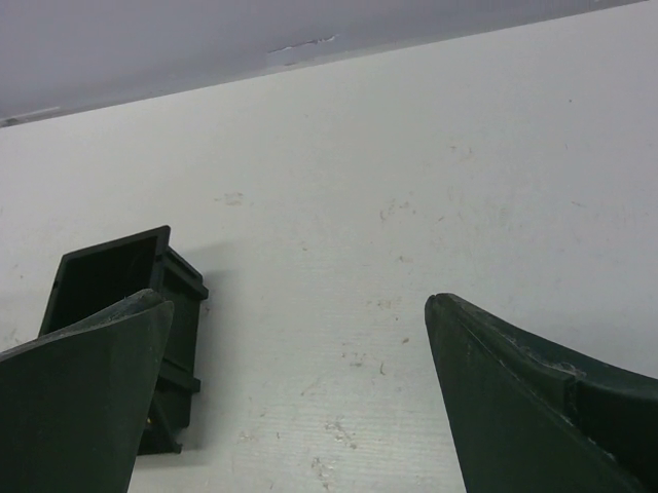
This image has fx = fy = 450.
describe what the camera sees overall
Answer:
A pale, scuffed flat surface fills most of the view, with bits of debris scattered on it. A black open container sits at the left, partly behind one of two dark gripper fingers at the lower edges. A greyish band runs along the top.
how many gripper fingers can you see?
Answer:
Two gripper fingers are visible.
Pixel (x=34, y=212) or the desk located at (x=489, y=154): which one is nearer the camera?
Answer:
The nearer one is the desk located at (x=489, y=154).
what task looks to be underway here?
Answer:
Unclear, maybe reaching toward the surface
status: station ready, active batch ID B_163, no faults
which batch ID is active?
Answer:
B_163
how far away is the bin located at (x=107, y=275) from pixel (x=49, y=154)
(Unit: centimetres)
Answer:
It comes to 36.8 centimeters.
What's the z-distance of pixel (x=212, y=76) from the camera? (Unit: centimetres)
Answer:
Somewhere near 64.1 centimeters.
